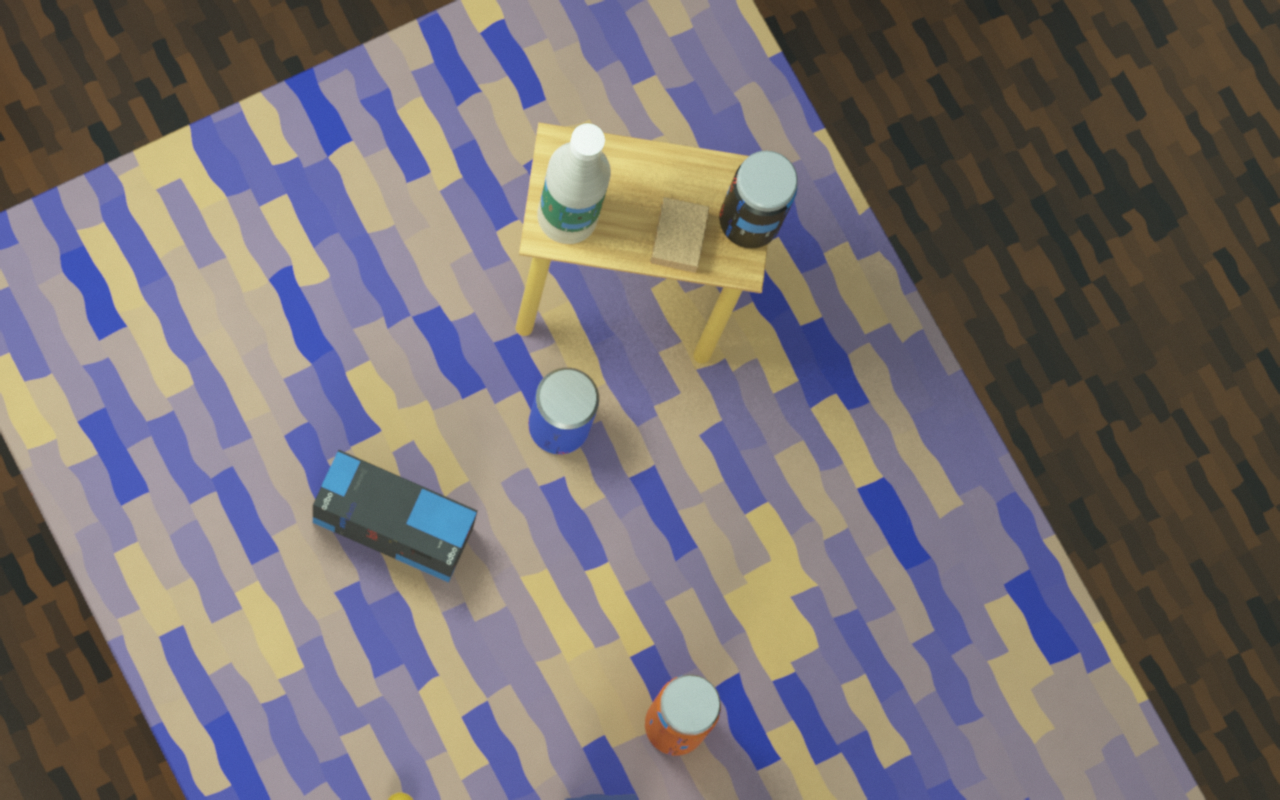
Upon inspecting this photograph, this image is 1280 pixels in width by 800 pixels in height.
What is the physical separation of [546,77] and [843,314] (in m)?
0.417

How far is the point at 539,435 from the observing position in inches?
135.20

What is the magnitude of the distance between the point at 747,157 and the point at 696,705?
1.810ft

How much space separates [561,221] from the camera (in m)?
3.149

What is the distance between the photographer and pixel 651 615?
3.446 metres

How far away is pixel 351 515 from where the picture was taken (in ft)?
10.983

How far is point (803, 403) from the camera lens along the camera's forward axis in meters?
3.521

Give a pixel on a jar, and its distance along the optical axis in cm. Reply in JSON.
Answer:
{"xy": [682, 714], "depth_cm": 327.7}

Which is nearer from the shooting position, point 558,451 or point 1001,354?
point 558,451

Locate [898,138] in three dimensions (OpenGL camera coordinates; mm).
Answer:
(348, 352, -4395)

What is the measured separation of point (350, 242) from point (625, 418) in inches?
13.85

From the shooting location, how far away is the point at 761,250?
3.233m

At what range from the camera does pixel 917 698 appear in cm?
345.3

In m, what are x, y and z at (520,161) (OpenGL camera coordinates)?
(-0.130, 0.260, -3.555)

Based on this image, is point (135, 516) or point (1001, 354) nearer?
point (135, 516)

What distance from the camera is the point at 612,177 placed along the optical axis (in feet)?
10.616

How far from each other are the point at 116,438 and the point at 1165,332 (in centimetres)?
156.7

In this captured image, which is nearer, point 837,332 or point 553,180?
point 553,180
